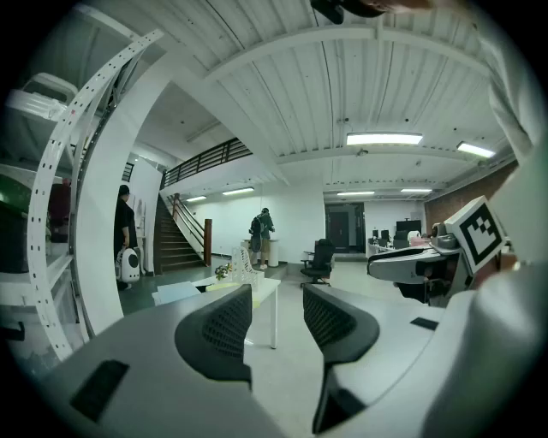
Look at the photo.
The point at (286, 123) sits 1.73 m from the camera.
Out of the point at (331, 115) and the point at (323, 152), closest to the camera is the point at (331, 115).
In terms of distance to the camera, between the point at (308, 271) and the point at (281, 232) the larger belongs to the point at (281, 232).
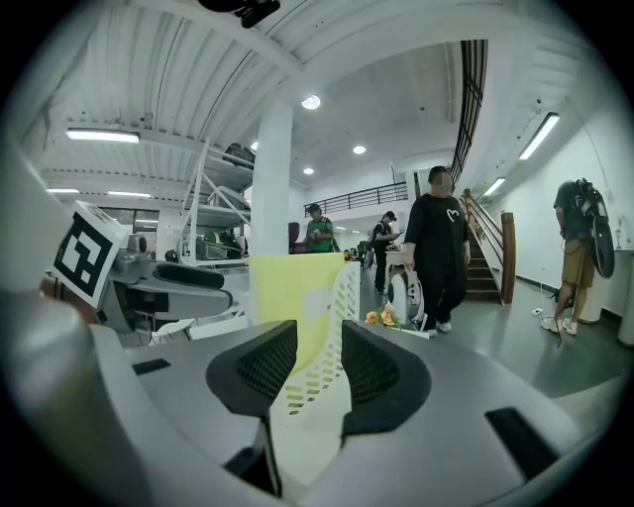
The point at (302, 153) sits 6.16 m from the camera.
Out of the point at (337, 305) and the point at (352, 174), closest to the camera is the point at (337, 305).
In terms of distance to the camera, between the point at (325, 200) and the point at (344, 284) the larger belongs to the point at (325, 200).
